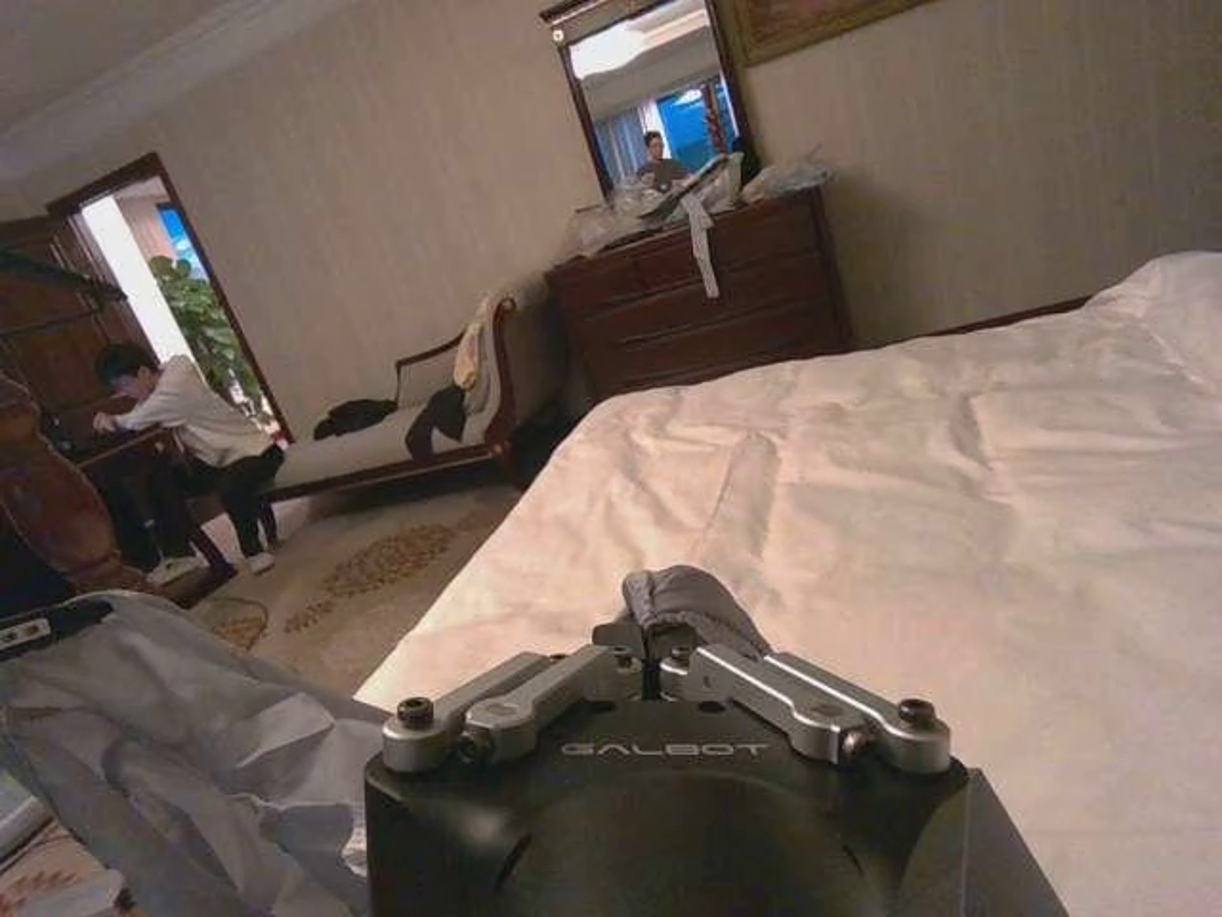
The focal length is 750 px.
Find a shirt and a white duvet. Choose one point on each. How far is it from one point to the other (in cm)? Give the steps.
Shirt: pixel (214, 430), depth ≈ 360.1 cm
White duvet: pixel (974, 520), depth ≈ 84.1 cm
Gap across the image ≈ 231.2 cm
Depth gap = 360.1 - 84.1 = 276.0 cm
Distance = √(gap across the image² + depth gap²) = √(231.2² + 276.0²) = 360.0 cm
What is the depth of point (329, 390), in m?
4.437
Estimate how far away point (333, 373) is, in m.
4.378
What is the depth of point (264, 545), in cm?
372.6
